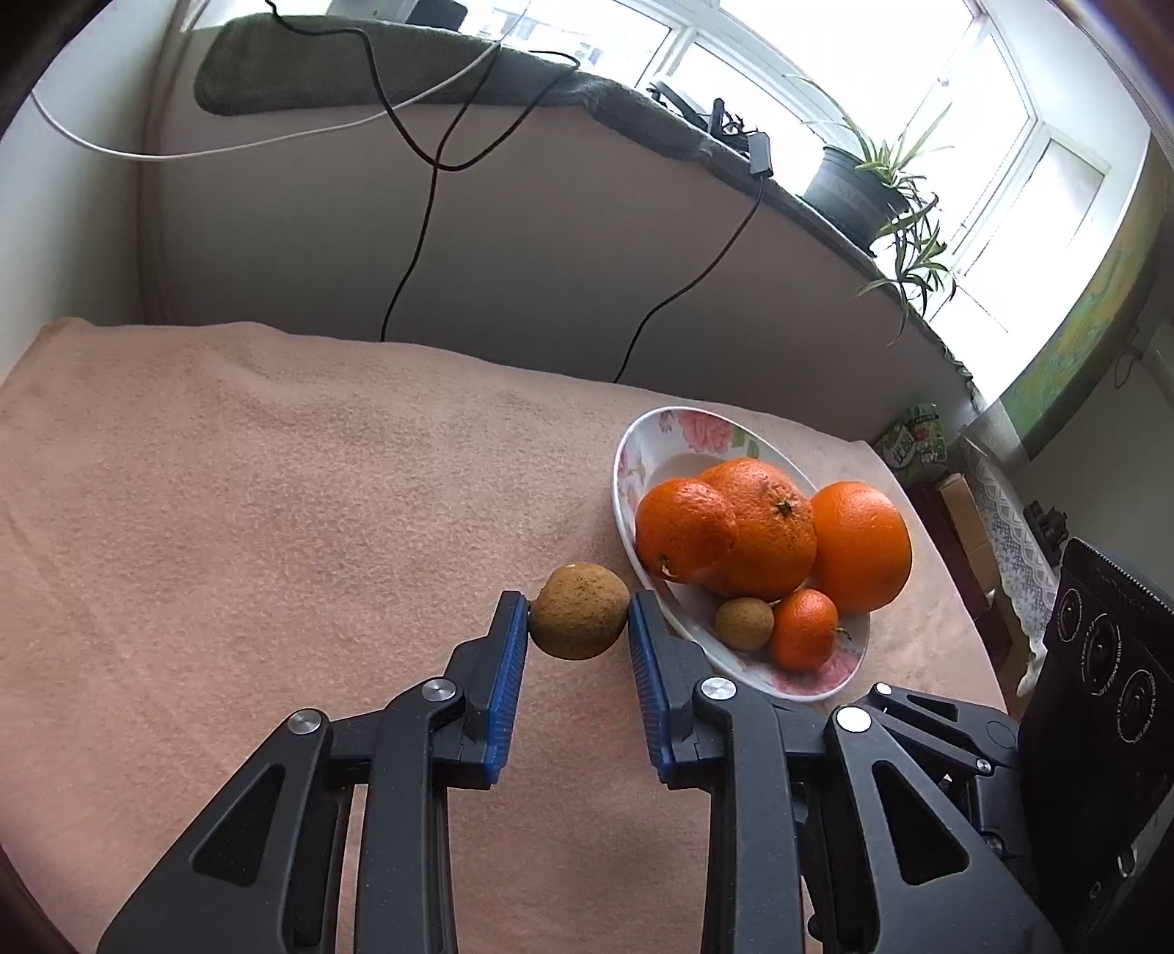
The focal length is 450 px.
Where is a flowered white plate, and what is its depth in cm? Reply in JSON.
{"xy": [670, 442], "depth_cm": 24.8}
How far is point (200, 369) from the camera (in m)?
0.16
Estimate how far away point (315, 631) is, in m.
0.13
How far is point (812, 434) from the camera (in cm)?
42.3
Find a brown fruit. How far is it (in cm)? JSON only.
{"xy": [580, 607], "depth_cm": 11.5}
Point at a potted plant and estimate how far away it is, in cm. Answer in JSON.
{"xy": [870, 194], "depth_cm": 39.9}
